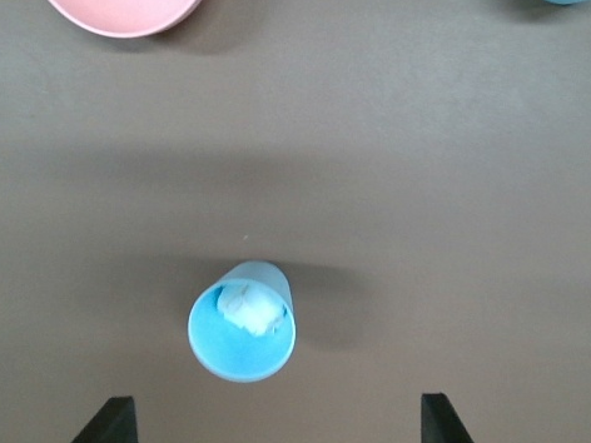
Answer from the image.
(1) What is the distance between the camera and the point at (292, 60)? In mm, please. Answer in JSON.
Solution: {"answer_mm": 375}
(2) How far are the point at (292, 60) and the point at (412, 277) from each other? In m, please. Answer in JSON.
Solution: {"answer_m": 0.200}
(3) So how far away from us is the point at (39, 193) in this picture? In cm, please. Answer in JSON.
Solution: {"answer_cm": 42.3}
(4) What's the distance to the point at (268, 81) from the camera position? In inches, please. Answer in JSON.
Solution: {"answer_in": 15.0}
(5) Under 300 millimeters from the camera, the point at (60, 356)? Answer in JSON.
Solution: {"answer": false}
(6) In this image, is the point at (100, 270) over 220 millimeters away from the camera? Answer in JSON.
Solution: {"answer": true}
